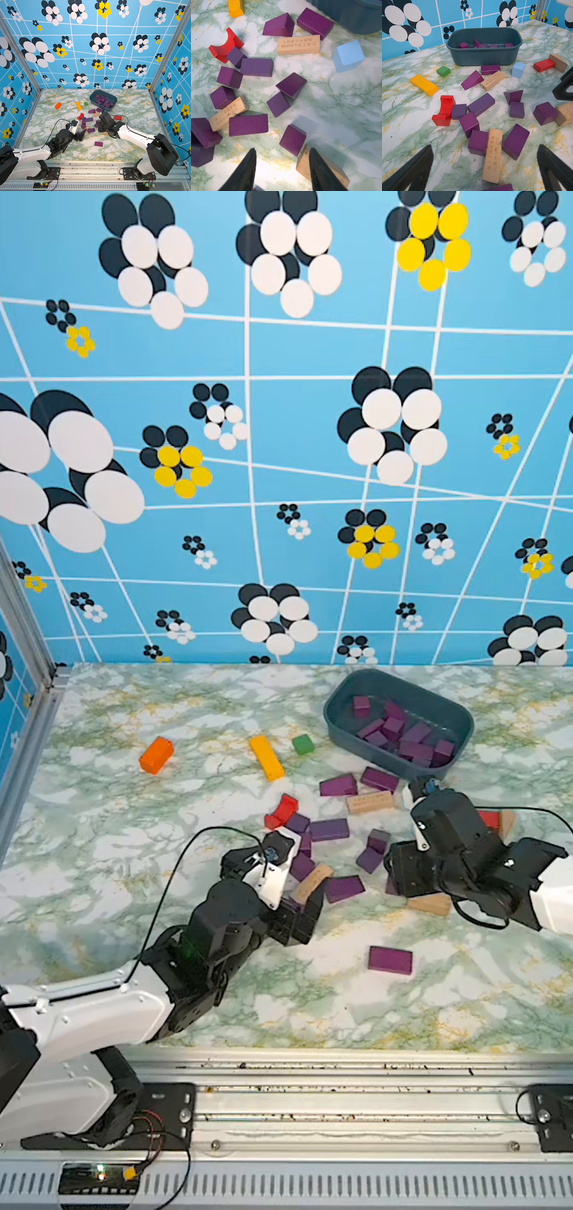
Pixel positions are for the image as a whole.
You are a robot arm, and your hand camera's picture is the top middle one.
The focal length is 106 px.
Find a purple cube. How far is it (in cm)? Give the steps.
Pixel: (293, 139)
Opposite edges: (283, 134), (302, 144)
Span in the image = sqrt((302 - 283)**2 + (144 - 134)**2) = 21 px
Actual span ~ 2.9 cm
Distance from the camera = focal length * actual span / span in the image = 106 * 2.9 / 21 = 14.6 cm
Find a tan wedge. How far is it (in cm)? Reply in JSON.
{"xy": [302, 163], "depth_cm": 14.2}
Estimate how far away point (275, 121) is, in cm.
18.7
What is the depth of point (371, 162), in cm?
15.1
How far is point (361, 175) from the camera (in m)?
0.150
